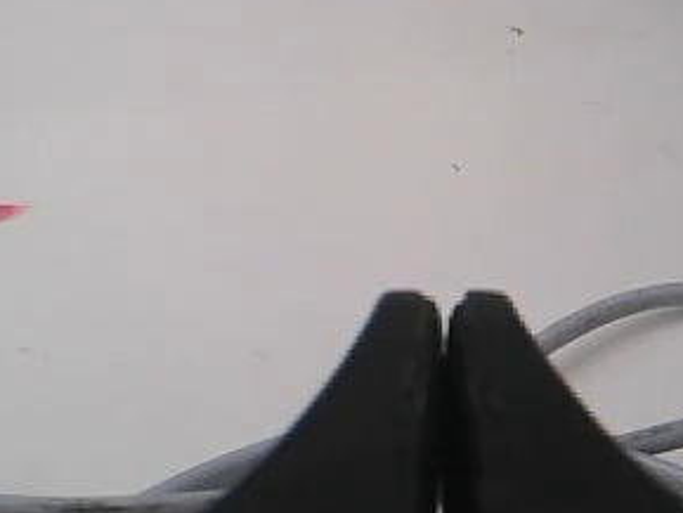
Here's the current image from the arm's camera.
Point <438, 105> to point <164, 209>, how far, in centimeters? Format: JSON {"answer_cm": 11.7}
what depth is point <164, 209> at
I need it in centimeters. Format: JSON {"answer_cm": 44.2}
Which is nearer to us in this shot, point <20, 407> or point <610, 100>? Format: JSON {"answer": "point <20, 407>"}
